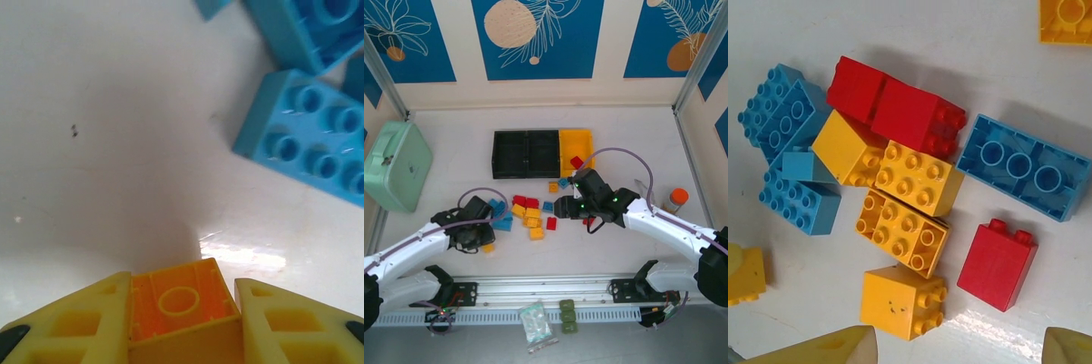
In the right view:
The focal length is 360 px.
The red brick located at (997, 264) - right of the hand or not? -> Yes
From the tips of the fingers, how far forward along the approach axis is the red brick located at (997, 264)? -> I'd say 9.0 cm.
